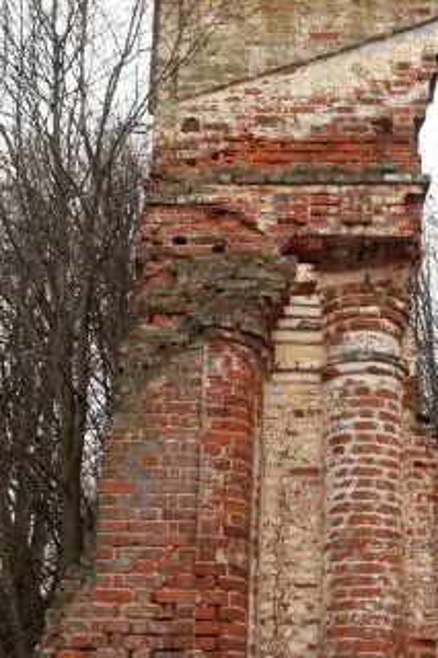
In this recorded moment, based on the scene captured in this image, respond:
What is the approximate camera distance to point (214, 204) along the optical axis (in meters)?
7.57

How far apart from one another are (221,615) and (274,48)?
12.1 ft

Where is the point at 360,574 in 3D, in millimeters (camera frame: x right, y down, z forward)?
(734, 1270, 6557)

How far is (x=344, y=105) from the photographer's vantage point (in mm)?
7860

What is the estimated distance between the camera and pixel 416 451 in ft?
23.7

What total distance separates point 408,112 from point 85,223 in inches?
160

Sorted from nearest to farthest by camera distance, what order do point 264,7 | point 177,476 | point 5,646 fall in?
point 177,476, point 264,7, point 5,646

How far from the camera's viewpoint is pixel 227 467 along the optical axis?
6.62 meters

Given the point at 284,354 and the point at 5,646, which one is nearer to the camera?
the point at 284,354

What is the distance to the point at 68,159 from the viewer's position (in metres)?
10.9

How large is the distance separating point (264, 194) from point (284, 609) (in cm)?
247

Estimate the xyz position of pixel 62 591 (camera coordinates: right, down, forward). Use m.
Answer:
(-0.78, 1.31, 6.36)

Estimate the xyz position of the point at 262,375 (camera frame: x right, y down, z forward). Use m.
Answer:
(0.24, 0.26, 7.12)

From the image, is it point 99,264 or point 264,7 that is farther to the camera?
point 99,264

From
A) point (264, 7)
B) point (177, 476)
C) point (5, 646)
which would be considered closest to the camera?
point (177, 476)

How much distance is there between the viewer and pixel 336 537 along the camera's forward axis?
6700mm

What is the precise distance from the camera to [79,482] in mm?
9678

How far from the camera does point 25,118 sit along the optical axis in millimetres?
11102

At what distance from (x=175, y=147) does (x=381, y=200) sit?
1.31m

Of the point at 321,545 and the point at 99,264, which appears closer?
the point at 321,545

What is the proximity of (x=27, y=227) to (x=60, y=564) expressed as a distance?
283 cm

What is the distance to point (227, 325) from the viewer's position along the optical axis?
6954mm

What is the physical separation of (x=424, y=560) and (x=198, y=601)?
1.39m
